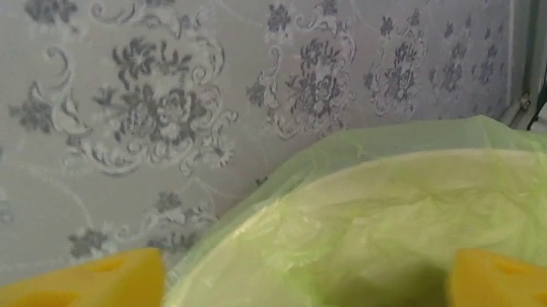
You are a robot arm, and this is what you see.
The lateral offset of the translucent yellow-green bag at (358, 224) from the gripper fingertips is 1.0 in to the right.
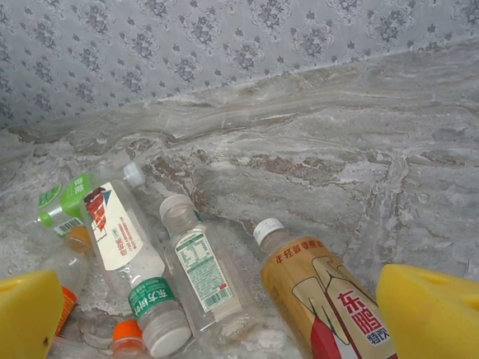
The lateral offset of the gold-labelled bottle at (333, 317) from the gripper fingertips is 3.1 in to the right.
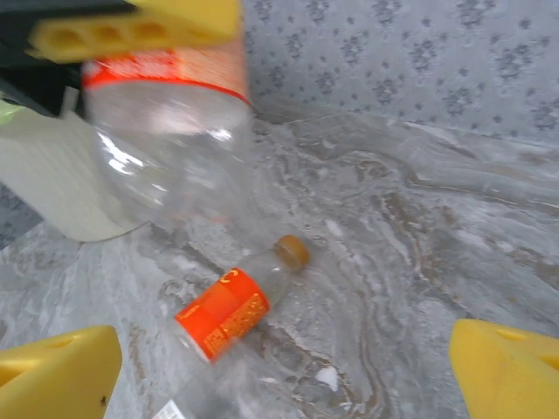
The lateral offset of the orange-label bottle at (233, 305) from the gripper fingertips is 1.7 in to the left.
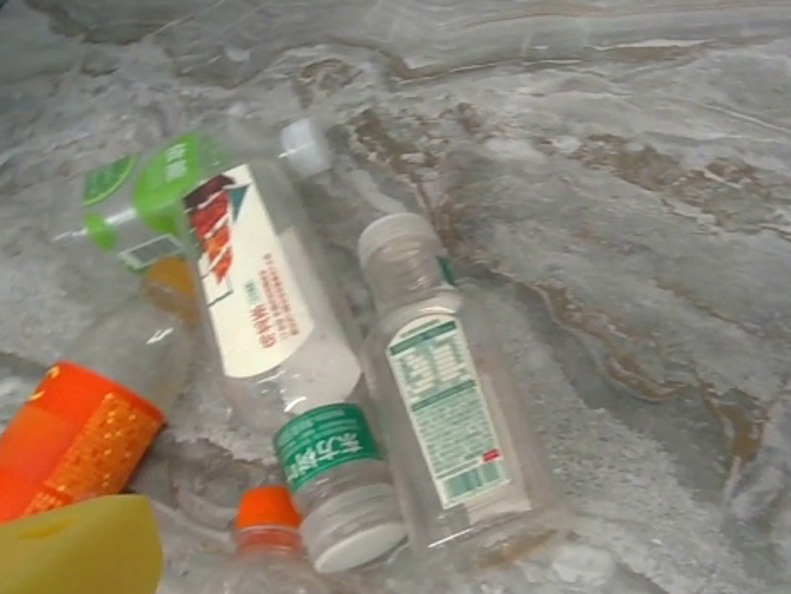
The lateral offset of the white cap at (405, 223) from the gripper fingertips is 1.3 in to the left.
